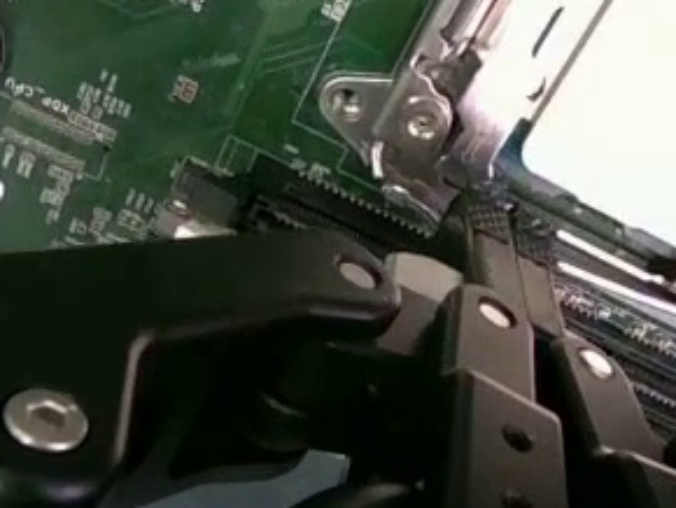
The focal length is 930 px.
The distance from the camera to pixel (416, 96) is 15 centimetres.
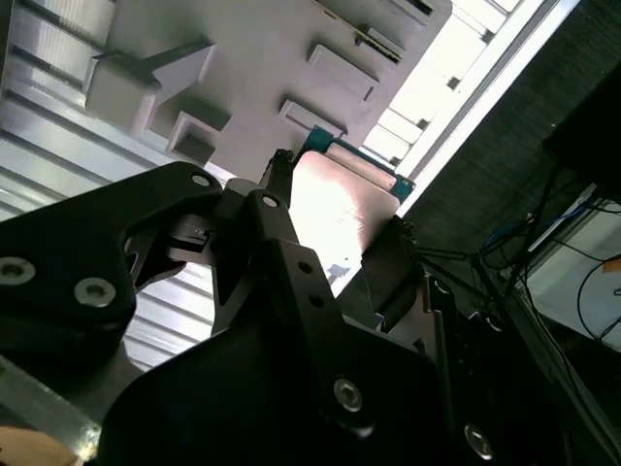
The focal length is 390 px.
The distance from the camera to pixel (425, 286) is 12 centimetres.
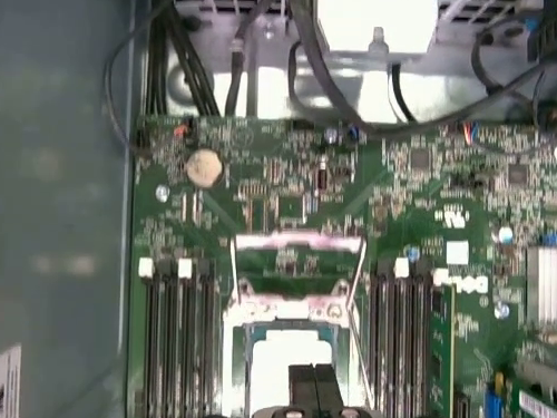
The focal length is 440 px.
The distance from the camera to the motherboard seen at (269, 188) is 25 centimetres.
